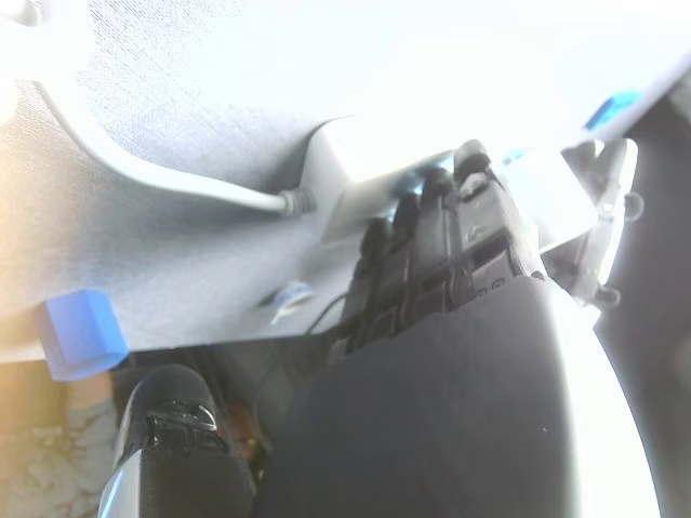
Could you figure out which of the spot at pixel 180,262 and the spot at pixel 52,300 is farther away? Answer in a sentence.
Depth comparison of the spot at pixel 180,262 and the spot at pixel 52,300: the farther is the spot at pixel 180,262.
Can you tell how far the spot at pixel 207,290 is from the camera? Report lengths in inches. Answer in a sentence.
The spot at pixel 207,290 lies at roughly 10 inches from the camera.
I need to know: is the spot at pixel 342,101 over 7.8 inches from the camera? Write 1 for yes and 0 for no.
0
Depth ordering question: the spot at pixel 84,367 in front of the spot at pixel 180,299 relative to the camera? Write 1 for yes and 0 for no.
1
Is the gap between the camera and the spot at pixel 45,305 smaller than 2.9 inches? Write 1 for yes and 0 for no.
0
